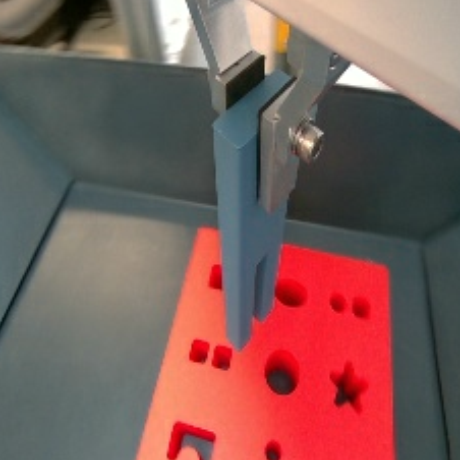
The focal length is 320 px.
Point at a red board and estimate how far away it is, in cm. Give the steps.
Pixel: (304, 412)
Endpoints: (163, 365), (389, 365)
Size in the image = 389 - 163 = 226 px
True size ≈ 22.8 cm
Distance = focal length * true size / size in the image = 320 * 22.8 / 226 = 32.3 cm
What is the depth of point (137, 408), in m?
0.353
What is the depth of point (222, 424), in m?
0.298
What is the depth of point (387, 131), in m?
0.361
